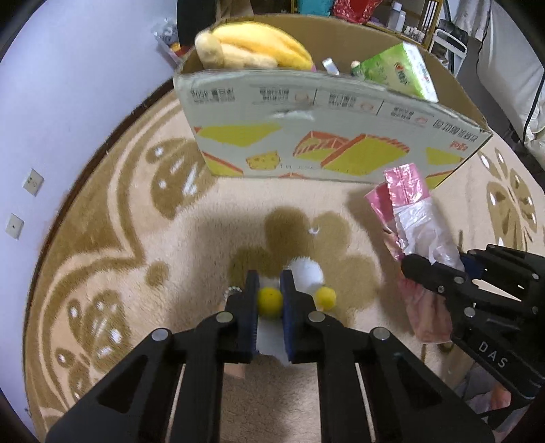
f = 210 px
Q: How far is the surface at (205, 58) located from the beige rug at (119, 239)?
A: Roughly 18.3 cm.
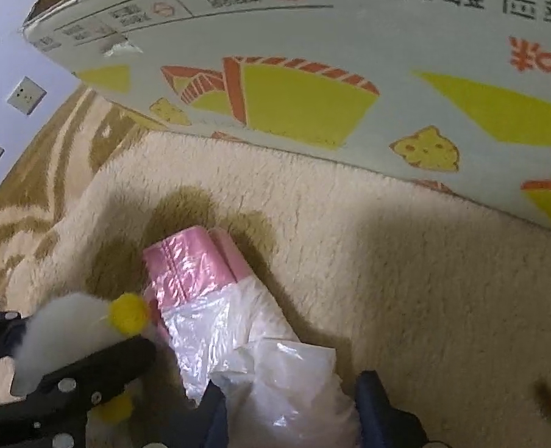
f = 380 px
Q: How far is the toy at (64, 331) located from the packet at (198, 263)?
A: Roughly 6.2 cm.
